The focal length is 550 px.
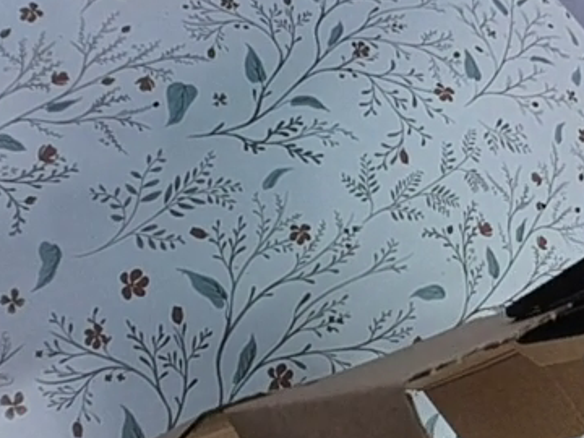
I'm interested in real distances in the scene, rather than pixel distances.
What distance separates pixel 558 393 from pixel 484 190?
203 mm

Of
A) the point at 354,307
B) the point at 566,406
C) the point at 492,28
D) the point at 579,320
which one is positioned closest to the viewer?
the point at 579,320

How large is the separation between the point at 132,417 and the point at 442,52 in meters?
0.363

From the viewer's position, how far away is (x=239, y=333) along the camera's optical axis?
0.303m

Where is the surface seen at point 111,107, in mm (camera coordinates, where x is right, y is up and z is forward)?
(-113, 69, 327)

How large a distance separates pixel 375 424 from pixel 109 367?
0.219 metres

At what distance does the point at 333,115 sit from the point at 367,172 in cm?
4.7

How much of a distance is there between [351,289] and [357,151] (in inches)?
3.84

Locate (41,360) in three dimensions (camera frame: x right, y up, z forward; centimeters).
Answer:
(-13.2, -7.2, 26.4)

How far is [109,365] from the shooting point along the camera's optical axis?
0.902 feet

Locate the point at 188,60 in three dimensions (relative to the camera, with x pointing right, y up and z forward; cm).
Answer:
(-7.0, 10.5, 35.7)

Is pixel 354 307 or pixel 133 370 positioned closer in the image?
pixel 133 370

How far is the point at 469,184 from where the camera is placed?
0.395 meters

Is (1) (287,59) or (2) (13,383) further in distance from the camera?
(1) (287,59)

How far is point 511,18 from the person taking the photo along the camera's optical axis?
1.621 ft

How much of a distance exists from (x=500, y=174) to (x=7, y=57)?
0.366 meters

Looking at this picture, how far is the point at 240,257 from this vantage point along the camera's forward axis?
0.320 m

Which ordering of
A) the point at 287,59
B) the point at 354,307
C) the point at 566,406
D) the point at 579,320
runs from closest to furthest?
the point at 579,320, the point at 566,406, the point at 354,307, the point at 287,59

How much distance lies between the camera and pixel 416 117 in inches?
15.80

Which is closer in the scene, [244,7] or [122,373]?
[122,373]

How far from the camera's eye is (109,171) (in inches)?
12.32

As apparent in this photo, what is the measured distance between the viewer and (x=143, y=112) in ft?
1.094

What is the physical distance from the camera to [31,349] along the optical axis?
26.4cm
